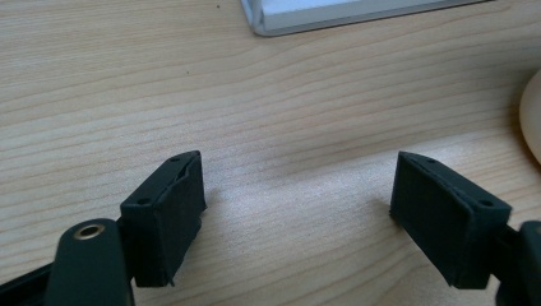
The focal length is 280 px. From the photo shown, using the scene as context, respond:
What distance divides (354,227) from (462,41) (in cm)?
12.6

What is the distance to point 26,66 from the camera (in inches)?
5.58

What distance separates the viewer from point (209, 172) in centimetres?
11.2

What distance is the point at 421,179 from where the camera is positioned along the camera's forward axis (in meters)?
0.08

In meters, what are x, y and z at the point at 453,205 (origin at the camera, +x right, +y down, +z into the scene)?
(0.043, 0.013, 0.065)

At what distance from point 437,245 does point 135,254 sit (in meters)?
0.07

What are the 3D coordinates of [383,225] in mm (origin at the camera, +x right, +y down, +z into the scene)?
(42, 26, 102)

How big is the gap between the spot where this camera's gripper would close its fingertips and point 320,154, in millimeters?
14

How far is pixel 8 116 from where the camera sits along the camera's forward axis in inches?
4.97

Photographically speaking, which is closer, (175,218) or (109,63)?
(175,218)

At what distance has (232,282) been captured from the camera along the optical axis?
3.64 inches

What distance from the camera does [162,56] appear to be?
0.14m

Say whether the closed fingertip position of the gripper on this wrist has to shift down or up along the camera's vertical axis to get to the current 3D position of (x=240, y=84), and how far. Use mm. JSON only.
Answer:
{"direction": "up", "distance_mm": 41}

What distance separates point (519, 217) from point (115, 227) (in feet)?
0.44

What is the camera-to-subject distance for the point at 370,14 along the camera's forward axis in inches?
6.11

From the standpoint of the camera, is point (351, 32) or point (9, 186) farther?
point (351, 32)

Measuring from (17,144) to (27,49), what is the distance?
6.4cm

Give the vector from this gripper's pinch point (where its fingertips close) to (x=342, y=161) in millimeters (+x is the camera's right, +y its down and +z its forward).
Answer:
(20, -4, 1)

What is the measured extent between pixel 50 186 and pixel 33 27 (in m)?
0.11

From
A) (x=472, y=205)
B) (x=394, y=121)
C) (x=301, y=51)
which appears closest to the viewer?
(x=472, y=205)

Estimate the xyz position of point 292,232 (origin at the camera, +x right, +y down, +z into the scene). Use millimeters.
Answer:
(8, 29, 101)

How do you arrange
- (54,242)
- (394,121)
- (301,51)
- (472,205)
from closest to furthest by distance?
(472,205) → (54,242) → (394,121) → (301,51)

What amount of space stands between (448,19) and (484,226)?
5.81 inches

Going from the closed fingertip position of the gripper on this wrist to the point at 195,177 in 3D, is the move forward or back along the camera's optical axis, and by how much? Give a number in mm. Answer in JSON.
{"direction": "back", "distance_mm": 29}

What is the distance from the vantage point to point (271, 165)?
11.4cm

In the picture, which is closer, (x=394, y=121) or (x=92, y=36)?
(x=394, y=121)

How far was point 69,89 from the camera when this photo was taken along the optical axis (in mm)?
134
